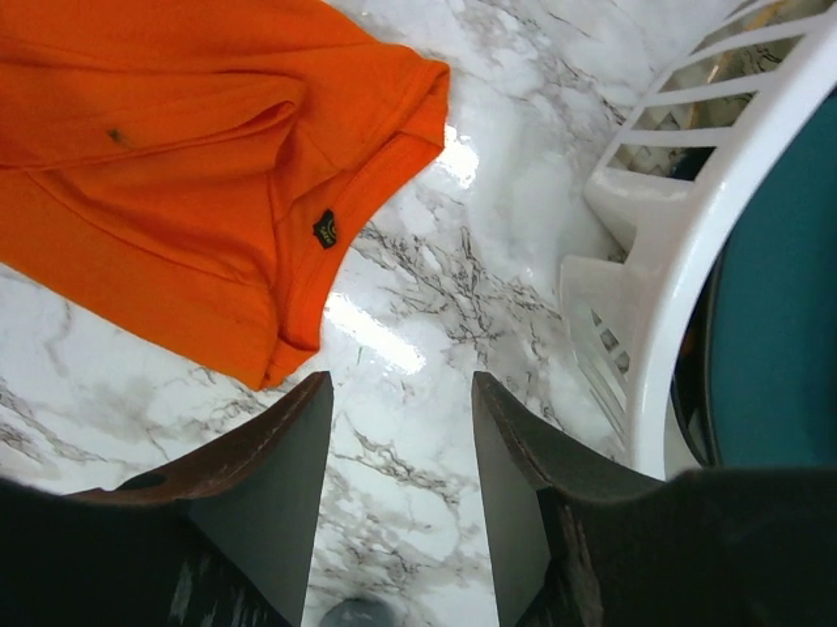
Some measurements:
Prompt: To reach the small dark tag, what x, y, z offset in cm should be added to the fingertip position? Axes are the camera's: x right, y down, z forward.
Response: (-5.0, -7.0, 14.6)

